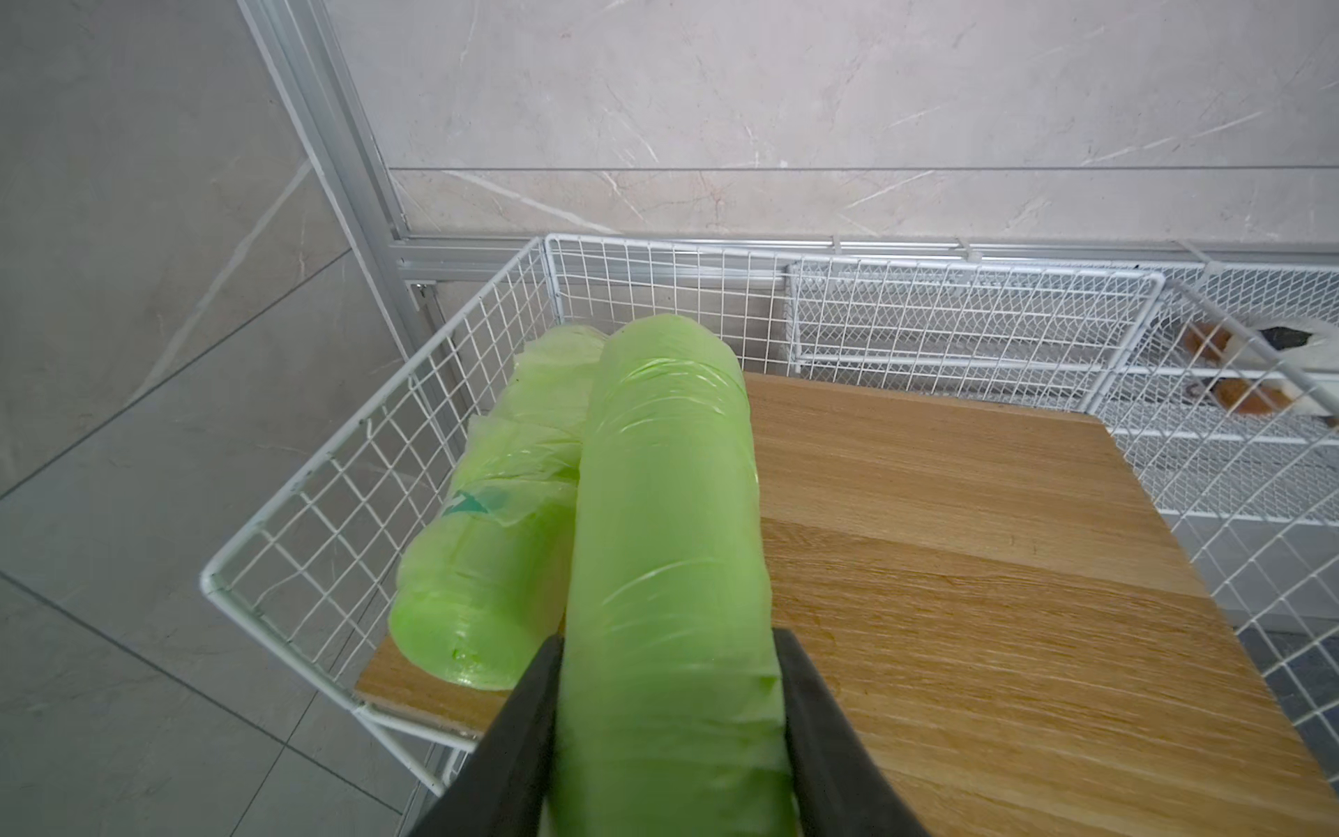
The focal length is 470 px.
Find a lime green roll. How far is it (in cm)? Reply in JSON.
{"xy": [671, 759], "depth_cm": 6.6}
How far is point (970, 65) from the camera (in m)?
0.294
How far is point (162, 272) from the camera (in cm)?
26.7
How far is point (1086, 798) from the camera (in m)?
0.132
